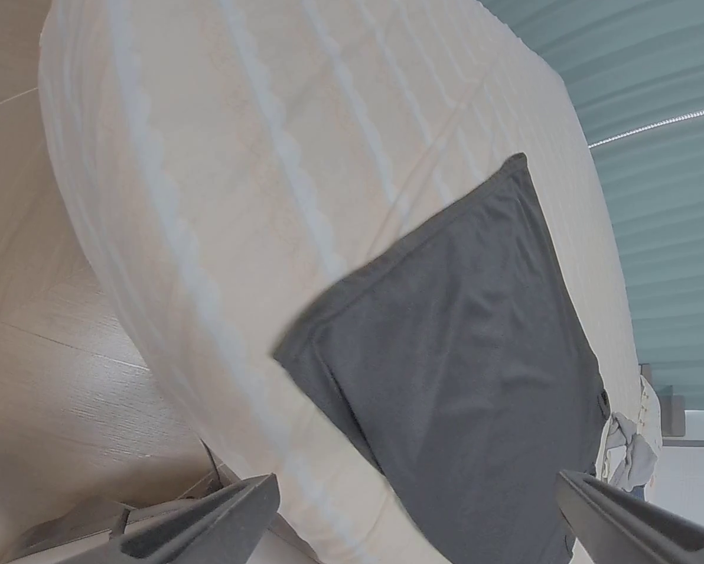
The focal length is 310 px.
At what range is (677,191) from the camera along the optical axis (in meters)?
0.932

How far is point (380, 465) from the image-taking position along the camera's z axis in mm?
167

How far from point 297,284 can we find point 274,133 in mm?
95

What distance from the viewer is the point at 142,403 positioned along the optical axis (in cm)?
45.1

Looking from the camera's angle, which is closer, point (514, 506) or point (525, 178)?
point (514, 506)

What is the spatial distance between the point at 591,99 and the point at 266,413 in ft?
5.842

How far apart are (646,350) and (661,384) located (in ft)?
0.996

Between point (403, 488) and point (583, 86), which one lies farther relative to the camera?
point (583, 86)

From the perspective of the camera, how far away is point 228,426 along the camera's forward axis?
0.162 metres

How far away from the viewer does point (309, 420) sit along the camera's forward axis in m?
0.163

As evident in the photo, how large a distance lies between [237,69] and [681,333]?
6.879 ft

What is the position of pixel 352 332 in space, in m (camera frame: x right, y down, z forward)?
(0.000, 0.029, 0.178)

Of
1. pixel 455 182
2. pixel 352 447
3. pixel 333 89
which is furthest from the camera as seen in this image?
pixel 455 182

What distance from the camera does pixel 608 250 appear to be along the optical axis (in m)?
0.839

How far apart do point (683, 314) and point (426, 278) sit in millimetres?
1869

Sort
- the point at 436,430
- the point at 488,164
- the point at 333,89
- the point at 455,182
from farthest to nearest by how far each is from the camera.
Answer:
the point at 488,164, the point at 455,182, the point at 333,89, the point at 436,430

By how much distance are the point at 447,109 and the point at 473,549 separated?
0.450m

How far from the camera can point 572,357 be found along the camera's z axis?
0.392 meters

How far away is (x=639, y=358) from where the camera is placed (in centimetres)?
130.1

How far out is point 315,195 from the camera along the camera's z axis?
19.4 cm

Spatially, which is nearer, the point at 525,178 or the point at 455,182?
the point at 455,182

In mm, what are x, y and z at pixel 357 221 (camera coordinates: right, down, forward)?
(3, -41, 209)

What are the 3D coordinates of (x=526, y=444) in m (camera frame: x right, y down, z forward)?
(0.185, 0.173, 0.265)
